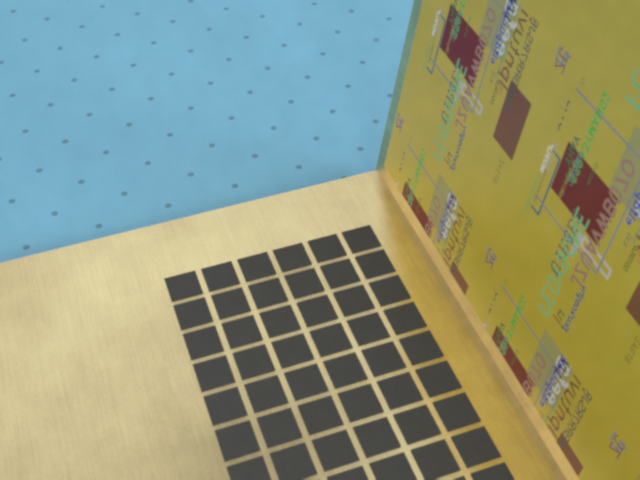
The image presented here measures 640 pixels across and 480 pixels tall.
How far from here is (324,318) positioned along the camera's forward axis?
0.46 m

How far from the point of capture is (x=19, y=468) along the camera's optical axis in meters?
0.40

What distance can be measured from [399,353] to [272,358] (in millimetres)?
59

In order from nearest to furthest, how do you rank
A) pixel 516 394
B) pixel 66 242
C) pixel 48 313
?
pixel 516 394 → pixel 48 313 → pixel 66 242

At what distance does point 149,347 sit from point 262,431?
7.2cm

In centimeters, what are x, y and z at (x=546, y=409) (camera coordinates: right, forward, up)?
(9.6, 40.1, -7.2)

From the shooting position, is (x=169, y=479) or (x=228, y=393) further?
(x=228, y=393)

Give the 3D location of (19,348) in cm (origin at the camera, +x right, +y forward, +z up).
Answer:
(-14.1, 44.5, -5.1)

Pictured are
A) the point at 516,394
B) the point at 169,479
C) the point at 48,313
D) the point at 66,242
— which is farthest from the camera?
the point at 66,242

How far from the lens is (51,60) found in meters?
0.63

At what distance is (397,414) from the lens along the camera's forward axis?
0.42m

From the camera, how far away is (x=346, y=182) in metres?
0.53

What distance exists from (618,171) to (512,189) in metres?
0.07

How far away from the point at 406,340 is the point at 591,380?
0.332 ft

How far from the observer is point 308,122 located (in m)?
0.58

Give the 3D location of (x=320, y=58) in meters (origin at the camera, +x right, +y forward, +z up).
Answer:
(0.000, 0.629, 0.121)

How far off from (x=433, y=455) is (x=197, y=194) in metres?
0.21

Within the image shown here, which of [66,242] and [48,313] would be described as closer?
[48,313]

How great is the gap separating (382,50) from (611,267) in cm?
32.6

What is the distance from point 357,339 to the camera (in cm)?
44.6

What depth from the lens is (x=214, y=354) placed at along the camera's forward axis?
44.1cm

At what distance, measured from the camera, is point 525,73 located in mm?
381
